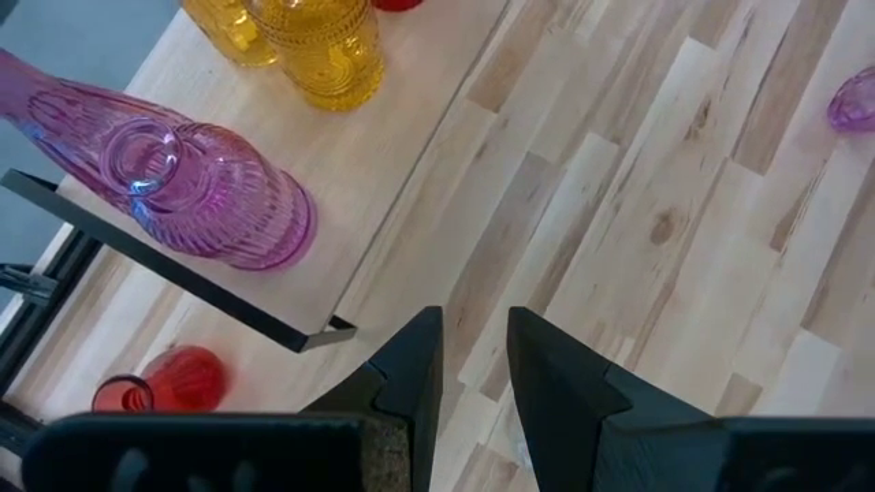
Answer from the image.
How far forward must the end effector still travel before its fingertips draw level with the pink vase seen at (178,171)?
0.073 m
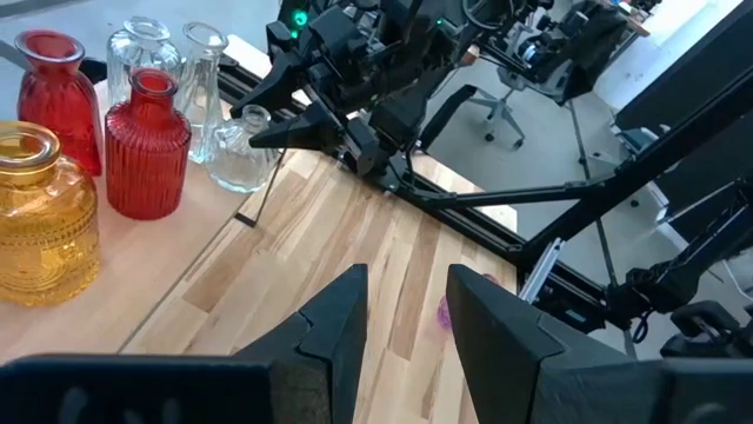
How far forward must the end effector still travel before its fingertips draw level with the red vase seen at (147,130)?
0.191 m
